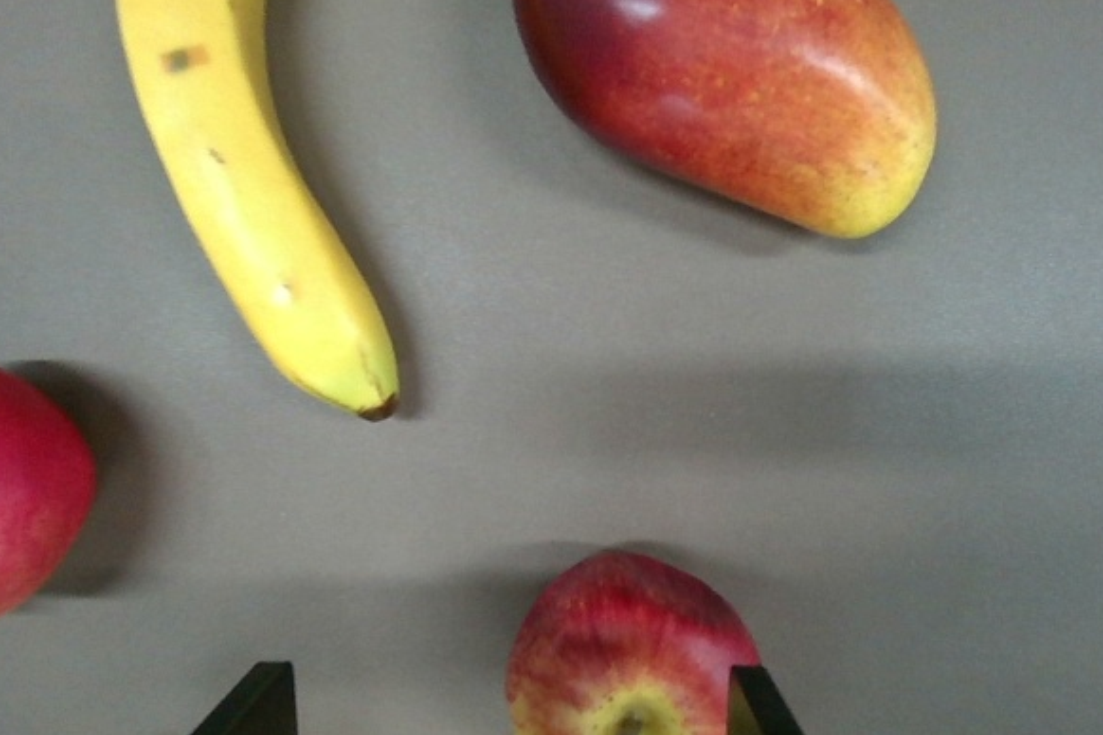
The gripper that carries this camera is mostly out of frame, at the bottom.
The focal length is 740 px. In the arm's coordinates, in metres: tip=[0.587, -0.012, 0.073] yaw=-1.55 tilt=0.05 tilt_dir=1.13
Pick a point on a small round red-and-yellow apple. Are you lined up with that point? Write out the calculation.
Small round red-and-yellow apple: pixel (18, 459)
Going straight down, the gripper lands at: (522, 664)
Gap right in the picture ~ -0.140 m
Gap up in the picture ~ 0.054 m
Picture right, in the arm's axes = (cos(yaw), sin(yaw)) = (cos(-1.55), sin(-1.55)) = (0.021, -1.000)
Picture up, in the arm's axes = (-sin(yaw), cos(yaw)) = (1.000, 0.021)
Move = gap right * picture right + gap up * picture up = -0.140 * (0.021, -1.000) + 0.054 * (1.000, 0.021) = (0.051, 0.141) m
Target = tip + move = (0.587, -0.012) + (0.051, 0.141) = (0.638, 0.129) m
Length of the move = sqrt(0.051**2 + 0.141**2) = 0.150 m
Lined up (within 0.02 m)? 0.150 >= 0.02, so no
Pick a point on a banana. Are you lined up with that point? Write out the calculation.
Banana: pixel (192, 21)
Going straight down, the gripper lands at: (522, 664)
Gap right in the picture ~ -0.085 m
Gap up in the picture ~ 0.170 m
Picture right, in the arm's axes = (cos(yaw), sin(yaw)) = (cos(-1.55), sin(-1.55)) = (0.021, -1.000)
Picture up, in the arm's axes = (-sin(yaw), cos(yaw)) = (1.000, 0.021)
Move = gap right * picture right + gap up * picture up = -0.085 * (0.021, -1.000) + 0.170 * (1.000, 0.021) = (0.168, 0.089) m
Target = tip + move = (0.587, -0.012) + (0.168, 0.089) = (0.755, 0.077) m
Length of the move = sqrt(0.168**2 + 0.089**2) = 0.190 m
Lined up (within 0.02 m)? 0.190 >= 0.02, so no
